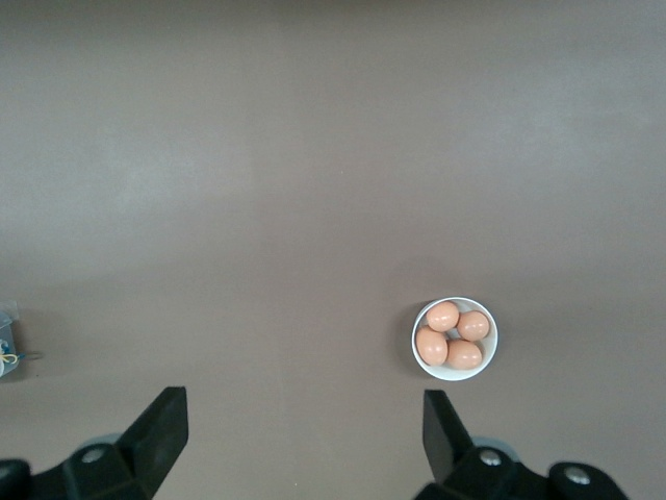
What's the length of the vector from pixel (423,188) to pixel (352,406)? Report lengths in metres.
About 0.341 m
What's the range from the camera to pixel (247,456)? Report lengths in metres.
About 0.615 m
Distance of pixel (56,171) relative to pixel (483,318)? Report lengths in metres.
About 0.637 m
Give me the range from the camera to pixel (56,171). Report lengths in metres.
About 0.571 m
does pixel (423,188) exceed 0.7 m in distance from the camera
Nope
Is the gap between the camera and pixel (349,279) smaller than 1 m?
Yep
